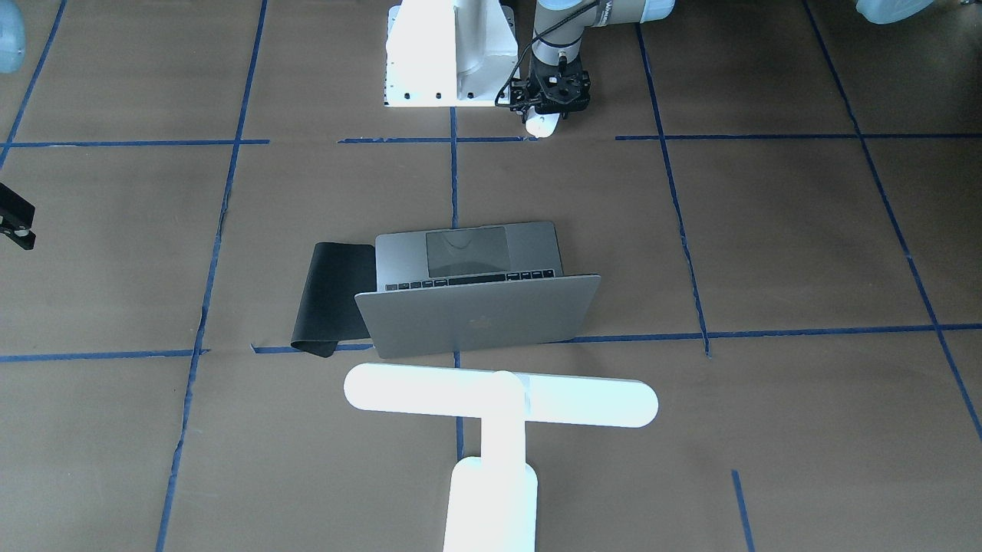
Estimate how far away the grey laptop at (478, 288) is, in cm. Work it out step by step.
Endpoints: (472, 226), (484, 349)
True size ≈ 21.6 cm
Apparent size = √((484 − 472)² + (349 − 226)²) = 124 px
Focal length ≈ 530 px
Distance = focal length × true size / apparent size = 530 × 21.6 / 124 = 92.3 cm
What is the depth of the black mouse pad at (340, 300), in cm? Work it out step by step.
Endpoints: (325, 358), (354, 242)
True size ≈ 19.8 cm
Apparent size = √((354 − 325)² + (358 − 242)²) = 120 px
Distance = focal length × true size / apparent size = 530 × 19.8 / 120 = 87.5 cm
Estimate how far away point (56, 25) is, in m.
1.07
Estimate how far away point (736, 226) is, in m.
0.95
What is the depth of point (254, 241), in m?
0.89
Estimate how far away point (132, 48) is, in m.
1.06
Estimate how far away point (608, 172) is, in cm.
97.8
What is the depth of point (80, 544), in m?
0.70
